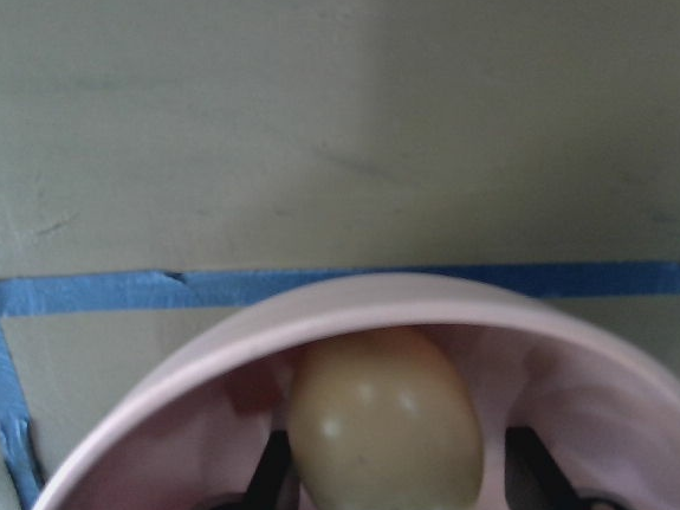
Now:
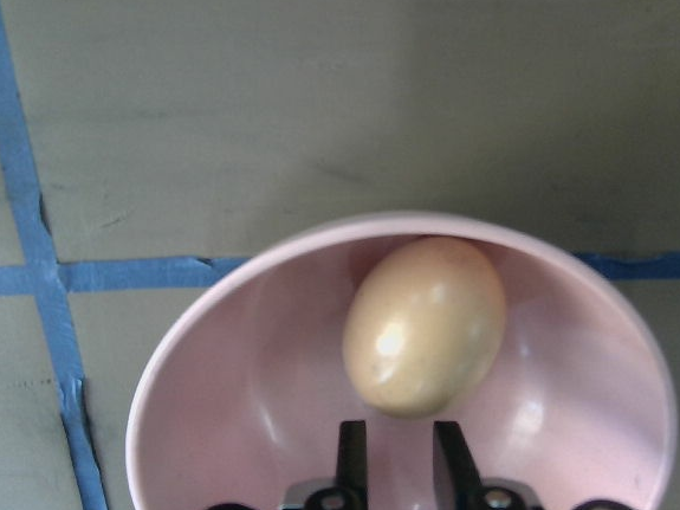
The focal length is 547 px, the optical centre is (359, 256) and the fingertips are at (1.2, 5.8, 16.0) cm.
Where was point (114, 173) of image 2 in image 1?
[49, 164]
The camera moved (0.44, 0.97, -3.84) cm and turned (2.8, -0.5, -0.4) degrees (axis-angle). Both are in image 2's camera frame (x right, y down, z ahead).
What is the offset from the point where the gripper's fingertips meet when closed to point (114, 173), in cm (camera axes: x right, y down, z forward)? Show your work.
Same point in image 1: (49, 164)
Lens distortion: small
Corrected for the turn = (49, 164) rotated by (-2.8, 0.5, 0.4) degrees = (58, 190)
Disparity in x = 58 - 114 = -56 px
Pixels from centre = 58 - 359 = -301 px
Depth = (focal length * move right - pixels from centre * move ahead) / disparity = (547 * 0.44 - (-301) * (-3.84)) / (-56) = (240.68 - 1155.84) / (-56) = -915.16 / (-56) = 16.3 cm
Right of the camera = (x - centre x) * depth / focal length = (114 - 359) * 16.3 / 547 = -7.3 cm
Down from the camera = (y - centre y) * depth / focal length = (173 - 256) * 16.3 / 547 = -2.5 cm
From the fingertips = (right, down, depth) - fingertips = (-7.3, -2.5, 16.3) - (1.2, 5.8, 16.0) = (-8.5, -8.3, 0.3) cm
If I closed now, would that point be between the fingertips? no
